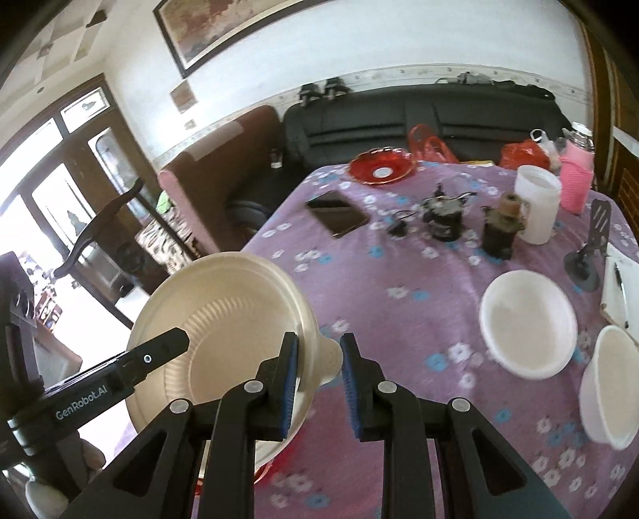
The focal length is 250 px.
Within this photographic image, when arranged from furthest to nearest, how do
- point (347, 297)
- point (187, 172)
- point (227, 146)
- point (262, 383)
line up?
point (227, 146), point (187, 172), point (347, 297), point (262, 383)

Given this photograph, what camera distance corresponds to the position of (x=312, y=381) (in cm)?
10.7

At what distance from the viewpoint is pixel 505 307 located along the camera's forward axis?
0.744ft

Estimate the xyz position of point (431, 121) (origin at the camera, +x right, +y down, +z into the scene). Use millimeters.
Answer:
(611, -808, 998)

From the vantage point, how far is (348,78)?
1.181 meters

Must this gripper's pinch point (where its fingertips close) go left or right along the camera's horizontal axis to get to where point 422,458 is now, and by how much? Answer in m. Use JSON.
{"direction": "right", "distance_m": 0.026}

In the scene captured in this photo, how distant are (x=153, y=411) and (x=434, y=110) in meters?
1.480

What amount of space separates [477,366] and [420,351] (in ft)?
0.239

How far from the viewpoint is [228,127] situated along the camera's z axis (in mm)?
1251

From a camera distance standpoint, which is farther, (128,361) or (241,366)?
(241,366)

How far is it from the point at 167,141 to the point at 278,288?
3051 mm

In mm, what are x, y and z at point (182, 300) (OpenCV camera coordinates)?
(-99, 18, 163)

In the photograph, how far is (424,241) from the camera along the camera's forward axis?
367 mm

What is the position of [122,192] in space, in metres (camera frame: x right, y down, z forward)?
(-2.366, -1.022, 2.189)

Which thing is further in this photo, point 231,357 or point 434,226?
point 434,226

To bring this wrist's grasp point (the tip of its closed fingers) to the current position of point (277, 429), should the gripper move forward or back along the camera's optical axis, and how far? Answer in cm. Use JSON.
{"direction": "back", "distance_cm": 6.6}

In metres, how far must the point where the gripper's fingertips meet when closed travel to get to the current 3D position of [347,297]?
0.219

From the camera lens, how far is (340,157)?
4.423ft

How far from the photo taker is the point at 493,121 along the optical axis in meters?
0.829

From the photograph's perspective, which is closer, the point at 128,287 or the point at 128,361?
the point at 128,361

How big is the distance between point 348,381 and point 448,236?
1.111ft

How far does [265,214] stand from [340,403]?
116.3 centimetres

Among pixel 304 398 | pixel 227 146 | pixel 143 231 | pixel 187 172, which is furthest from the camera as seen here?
pixel 143 231

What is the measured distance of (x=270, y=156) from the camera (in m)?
1.432

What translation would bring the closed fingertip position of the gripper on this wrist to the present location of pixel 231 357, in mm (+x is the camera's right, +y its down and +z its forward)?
(-60, 21, 29)

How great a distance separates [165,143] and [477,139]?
9.899 ft

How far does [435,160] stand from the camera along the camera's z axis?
26.39 inches
